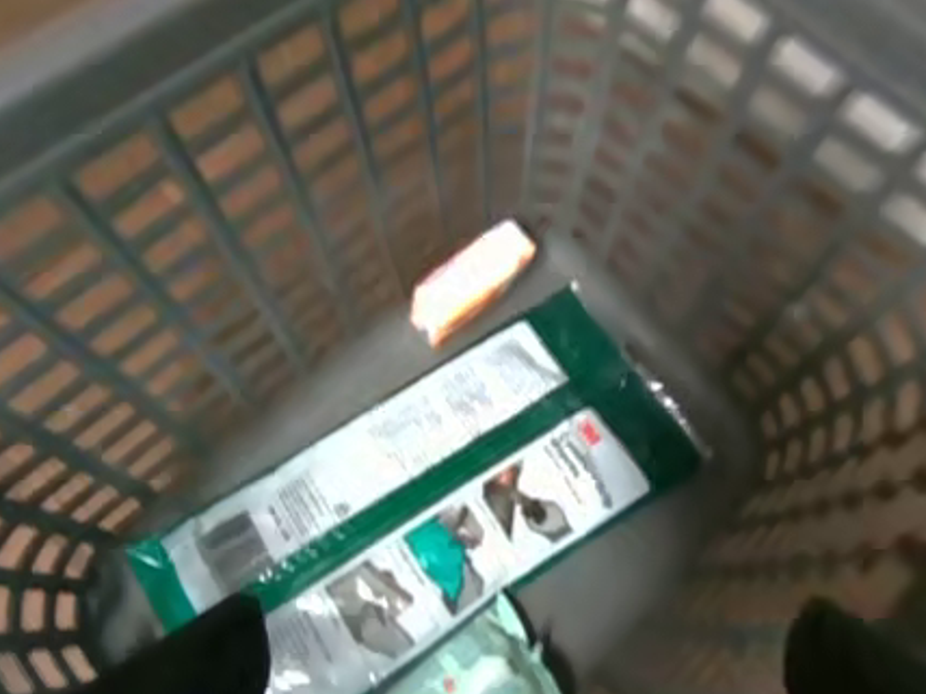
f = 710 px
### Which vertical edge of the picture, left or right, is furthest from the grey basket near column 864, row 277?
left

### Is the grey basket near column 864, row 277's pixel x-coordinate less than half the image width?
no

### In an image editor, if I drag the green packet near column 409, row 504 horizontally until it overlaps the gripper, which direction, left or right, do I drag?
right

